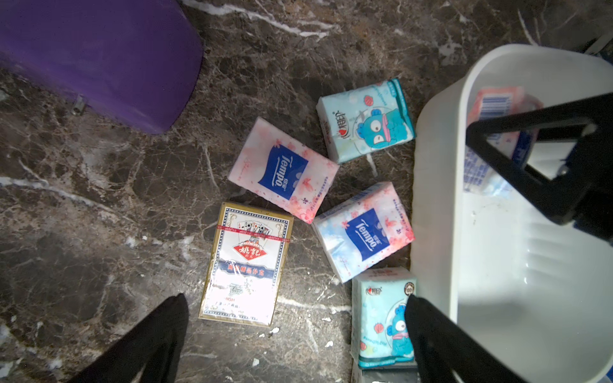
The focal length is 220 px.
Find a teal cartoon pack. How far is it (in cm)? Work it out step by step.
Location: (365, 120)
Edge pixels: (357, 89), (373, 151)
Span in pixels = sqrt((373 - 357)^2 + (151 - 89)^2) = 64 px
Real span ≈ 4.9 cm
Distance from the camera = focal length * real span / span in pixels = 220 * 4.9 / 64 = 16.8 cm
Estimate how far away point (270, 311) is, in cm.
17.7
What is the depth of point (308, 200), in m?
0.168
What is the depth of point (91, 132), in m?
0.171
